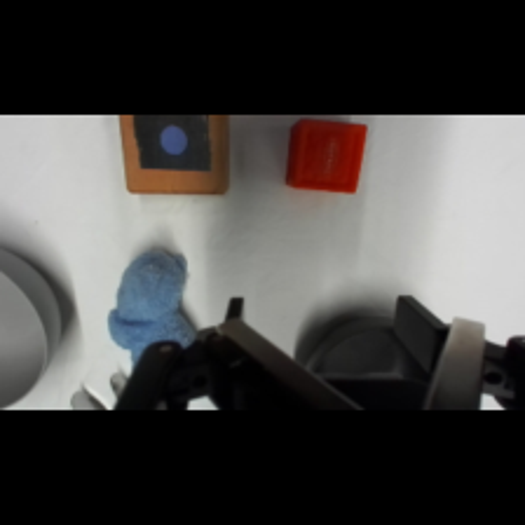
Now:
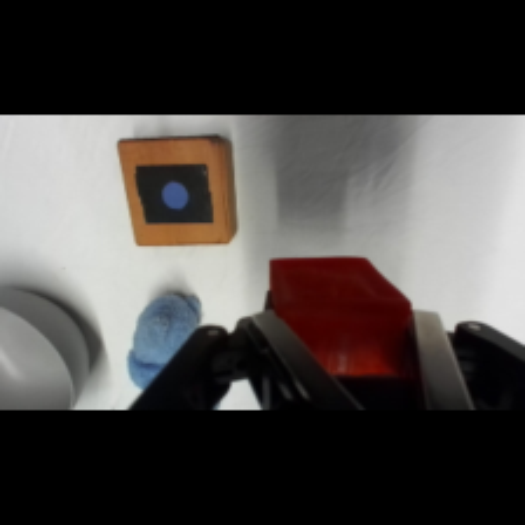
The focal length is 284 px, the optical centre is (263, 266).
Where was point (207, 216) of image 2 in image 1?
[205, 164]
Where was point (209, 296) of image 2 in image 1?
[197, 255]
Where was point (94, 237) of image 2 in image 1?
[75, 189]
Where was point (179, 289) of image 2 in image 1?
[165, 247]
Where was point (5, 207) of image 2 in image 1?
out of view
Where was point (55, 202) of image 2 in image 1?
[31, 147]
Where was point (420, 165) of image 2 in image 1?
[396, 133]
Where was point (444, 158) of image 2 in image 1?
[415, 129]
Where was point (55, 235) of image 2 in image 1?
[28, 184]
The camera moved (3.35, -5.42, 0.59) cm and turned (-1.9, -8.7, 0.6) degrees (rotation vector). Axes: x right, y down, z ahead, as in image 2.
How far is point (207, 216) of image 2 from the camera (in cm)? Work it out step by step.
In image 1: (205, 164)
Lens distortion: small
With the camera's turn undone = (205, 164) rotated by (1.9, 8.7, -0.6) degrees = (247, 156)
Shift in y = 156 - 216 = -60 px
Pixels from centre = 156 - 266 = -110 px
Depth = (focal length * move down - pixels from centre * move ahead) / shift = (284 * (-5.42) - (-110) * 0.59) / (-60) = (-1539.28 - (-64.9)) / (-60) = -1474.38 / (-60) = 24.6 cm
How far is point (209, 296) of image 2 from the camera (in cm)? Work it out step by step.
In image 1: (197, 255)
Lens distortion: small
With the camera's turn undone = (197, 255) rotated by (1.9, 8.7, -0.6) degrees = (241, 246)
Shift in y = 246 - 296 = -50 px
Pixels from centre = 246 - 266 = -20 px
Depth = (focal length * move down - pixels from centre * move ahead) / shift = (284 * (-5.42) - (-20) * 0.59) / (-50) = (-1539.28 - (-11.8)) / (-50) = -1527.48 / (-50) = 30.5 cm
